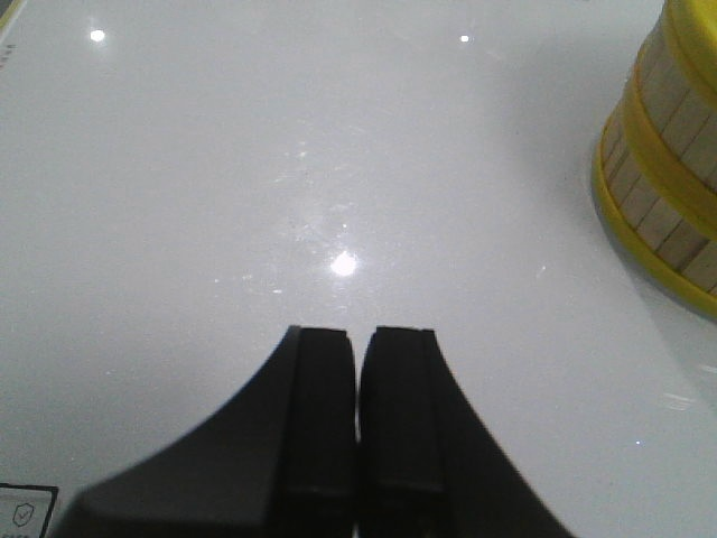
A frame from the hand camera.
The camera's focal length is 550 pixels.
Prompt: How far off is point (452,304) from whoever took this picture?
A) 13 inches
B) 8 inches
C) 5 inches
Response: A)

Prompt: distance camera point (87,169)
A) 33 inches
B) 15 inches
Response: B)

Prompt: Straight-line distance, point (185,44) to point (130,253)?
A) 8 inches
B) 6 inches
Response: A)

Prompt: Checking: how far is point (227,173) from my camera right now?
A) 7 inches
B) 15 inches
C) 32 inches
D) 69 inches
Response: B)

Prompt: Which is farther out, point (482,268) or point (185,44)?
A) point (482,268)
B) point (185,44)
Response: B)

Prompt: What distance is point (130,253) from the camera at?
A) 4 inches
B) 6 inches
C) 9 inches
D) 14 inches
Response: D)

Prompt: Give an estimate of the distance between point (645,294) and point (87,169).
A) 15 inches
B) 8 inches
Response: A)

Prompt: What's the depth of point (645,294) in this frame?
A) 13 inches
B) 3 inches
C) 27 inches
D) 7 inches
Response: A)

